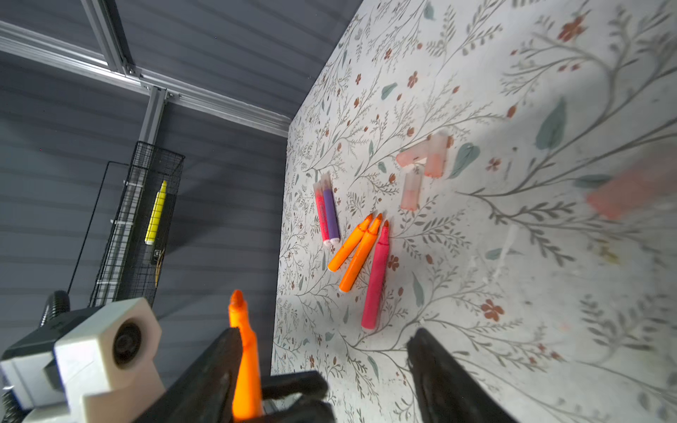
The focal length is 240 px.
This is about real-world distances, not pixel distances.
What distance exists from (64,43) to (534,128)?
92.7 cm

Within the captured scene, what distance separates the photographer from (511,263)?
163mm

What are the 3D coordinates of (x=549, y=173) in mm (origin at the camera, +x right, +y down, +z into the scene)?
(143, -20, 151)

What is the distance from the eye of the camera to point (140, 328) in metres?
0.126

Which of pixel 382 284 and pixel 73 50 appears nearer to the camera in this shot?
pixel 382 284

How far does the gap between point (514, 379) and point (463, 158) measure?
0.154 metres

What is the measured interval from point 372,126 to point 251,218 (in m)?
0.484

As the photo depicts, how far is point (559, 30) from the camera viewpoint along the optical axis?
0.157m

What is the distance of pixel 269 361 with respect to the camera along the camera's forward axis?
63.7cm

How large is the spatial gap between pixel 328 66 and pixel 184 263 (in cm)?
57.0

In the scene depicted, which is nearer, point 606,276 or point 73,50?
point 606,276

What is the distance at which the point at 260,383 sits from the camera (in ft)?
0.445

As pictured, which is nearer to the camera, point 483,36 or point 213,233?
point 483,36

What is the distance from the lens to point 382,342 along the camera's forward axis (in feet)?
0.863

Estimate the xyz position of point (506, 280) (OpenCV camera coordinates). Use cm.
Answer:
(12.6, 4.8, 16.4)

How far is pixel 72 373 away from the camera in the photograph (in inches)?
3.97

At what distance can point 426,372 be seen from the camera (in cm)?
8.1

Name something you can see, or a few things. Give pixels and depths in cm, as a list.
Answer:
- purple pen (331, 216): 39.8 cm
